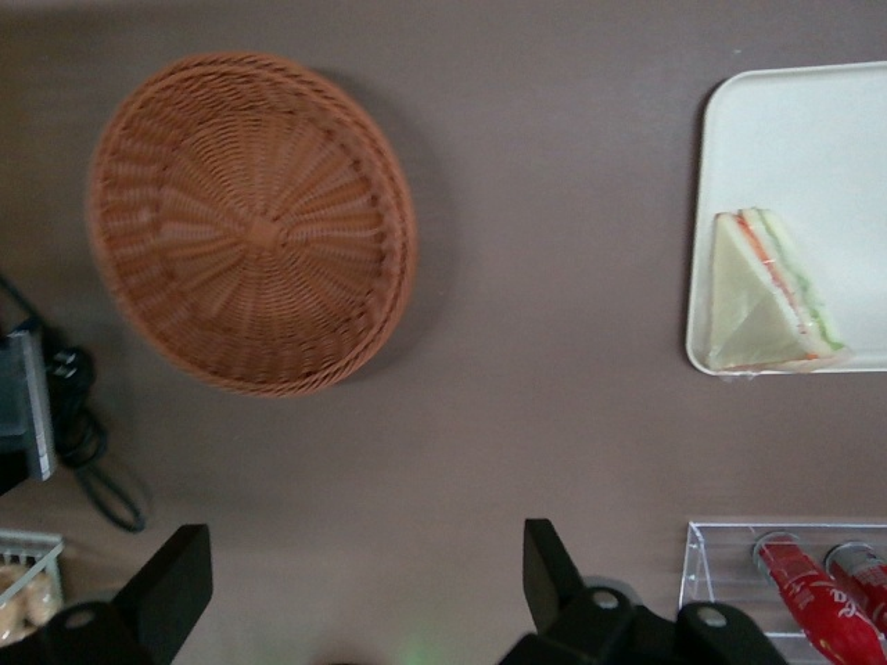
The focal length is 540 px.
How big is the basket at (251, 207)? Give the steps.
Real span ≈ 28.8 cm
Opposite edges: (128, 98), (378, 348)
Apparent span = √((378 − 128)² + (348 − 98)²) = 354 px
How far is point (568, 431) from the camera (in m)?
0.554
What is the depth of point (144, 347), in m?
0.562
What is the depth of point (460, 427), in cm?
56.2
